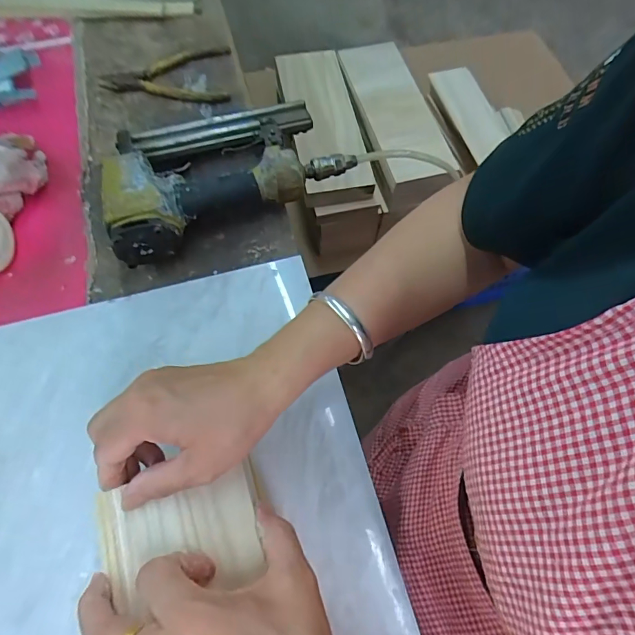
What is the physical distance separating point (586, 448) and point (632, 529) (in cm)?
2.8

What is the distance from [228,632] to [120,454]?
11.8 cm

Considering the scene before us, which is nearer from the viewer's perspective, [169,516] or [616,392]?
[616,392]

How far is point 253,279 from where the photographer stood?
42.4 cm

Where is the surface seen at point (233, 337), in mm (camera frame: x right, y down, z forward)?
(-80, 19, 407)

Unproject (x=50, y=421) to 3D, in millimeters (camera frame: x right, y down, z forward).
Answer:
(-225, 88, 364)

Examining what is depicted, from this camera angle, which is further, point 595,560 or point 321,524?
point 321,524

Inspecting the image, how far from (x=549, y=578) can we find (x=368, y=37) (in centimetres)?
220.9

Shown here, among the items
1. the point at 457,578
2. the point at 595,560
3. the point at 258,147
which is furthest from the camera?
the point at 258,147

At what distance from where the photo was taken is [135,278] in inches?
17.06

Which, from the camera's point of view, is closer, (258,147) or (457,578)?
(457,578)

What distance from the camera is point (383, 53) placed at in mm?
689

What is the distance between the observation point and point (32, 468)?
0.350 m

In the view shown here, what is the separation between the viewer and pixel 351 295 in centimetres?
30.5

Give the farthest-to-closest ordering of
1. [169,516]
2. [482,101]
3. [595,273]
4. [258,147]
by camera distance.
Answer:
[482,101], [258,147], [169,516], [595,273]

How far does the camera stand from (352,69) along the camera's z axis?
0.681m

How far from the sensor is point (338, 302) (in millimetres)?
300

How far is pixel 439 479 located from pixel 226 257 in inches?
11.51

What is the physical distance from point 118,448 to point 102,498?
0.172 ft

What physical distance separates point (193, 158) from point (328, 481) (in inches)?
14.21

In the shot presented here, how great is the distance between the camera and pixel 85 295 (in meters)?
0.430

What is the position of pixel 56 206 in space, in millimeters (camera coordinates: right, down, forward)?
(-281, -120, 465)

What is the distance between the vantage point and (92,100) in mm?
521
